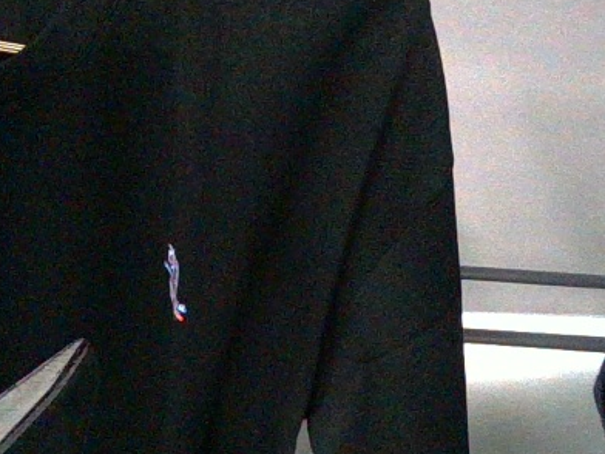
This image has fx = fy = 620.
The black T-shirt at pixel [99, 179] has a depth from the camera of 27.2 centimeters.
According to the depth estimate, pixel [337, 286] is 31.0 centimeters from the camera.
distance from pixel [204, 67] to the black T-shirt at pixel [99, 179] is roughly 7.0 centimeters
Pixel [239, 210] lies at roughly 28.2 centimeters from the camera.
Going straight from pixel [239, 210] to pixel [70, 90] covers 8.8 centimeters.
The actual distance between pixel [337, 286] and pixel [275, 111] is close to 9.7 centimeters.
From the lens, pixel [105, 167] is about 27.0 centimeters away.
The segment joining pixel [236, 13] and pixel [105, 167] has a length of 8.8 centimeters.
